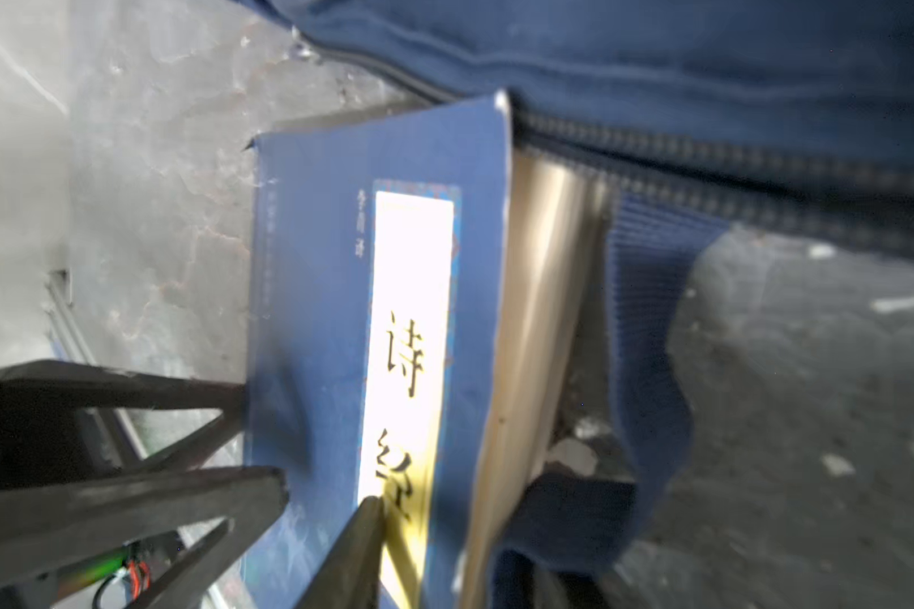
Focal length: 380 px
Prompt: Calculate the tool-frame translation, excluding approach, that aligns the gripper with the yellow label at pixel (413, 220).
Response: 0.3 in to the left; 2.5 in up.

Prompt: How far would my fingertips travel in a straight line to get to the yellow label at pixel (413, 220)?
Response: 2.7 in.

